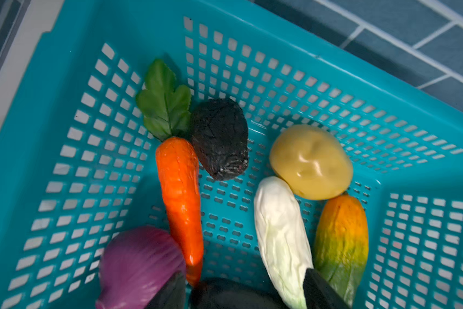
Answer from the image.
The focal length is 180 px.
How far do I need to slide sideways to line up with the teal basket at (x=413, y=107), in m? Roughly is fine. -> right by 0.13 m
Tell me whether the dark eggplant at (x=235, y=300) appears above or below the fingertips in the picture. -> below
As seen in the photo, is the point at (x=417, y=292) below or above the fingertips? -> below
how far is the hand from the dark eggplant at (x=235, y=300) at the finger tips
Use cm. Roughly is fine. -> ~11 cm
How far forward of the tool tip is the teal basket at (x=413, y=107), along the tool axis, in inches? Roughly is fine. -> ~3 in
